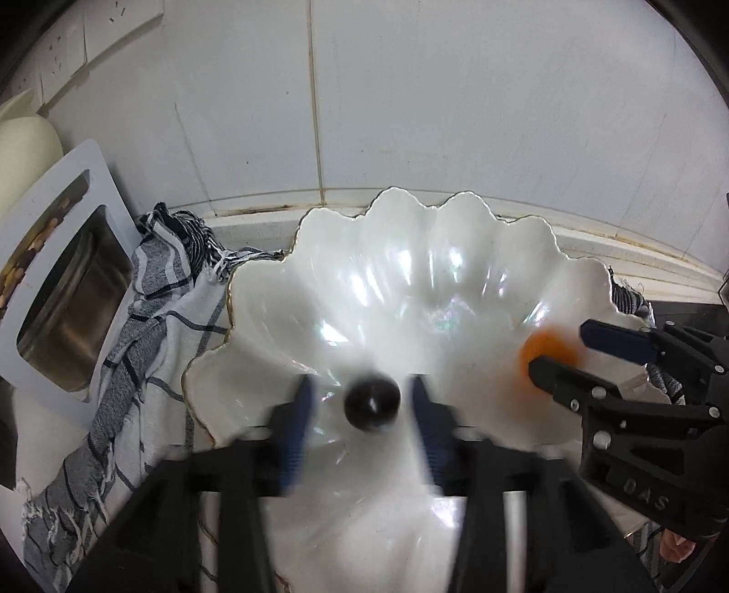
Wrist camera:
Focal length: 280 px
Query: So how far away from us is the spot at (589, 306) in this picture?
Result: 164 millimetres
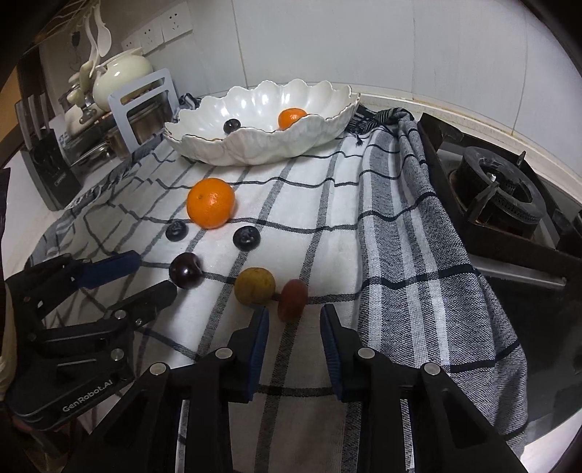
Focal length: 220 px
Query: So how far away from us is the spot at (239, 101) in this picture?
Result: 344 millimetres
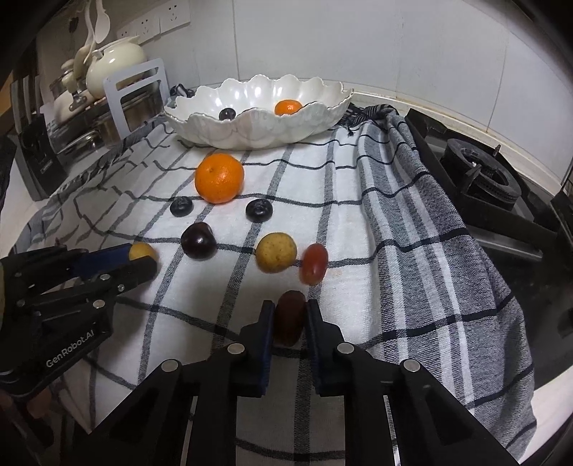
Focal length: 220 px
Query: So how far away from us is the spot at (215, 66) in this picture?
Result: 350 millimetres
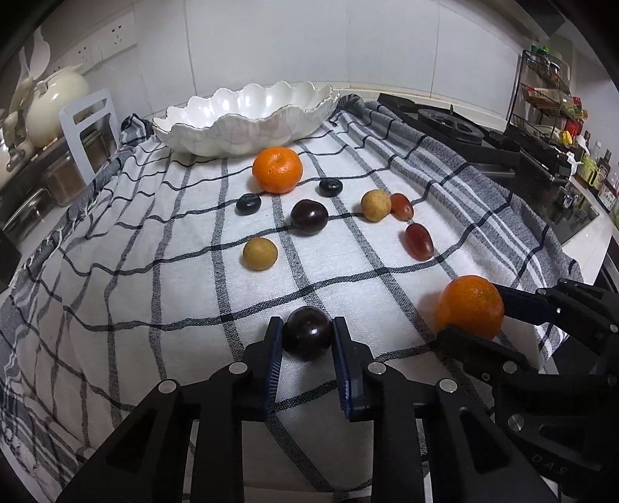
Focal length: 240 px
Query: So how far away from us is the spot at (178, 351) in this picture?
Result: 121 millimetres
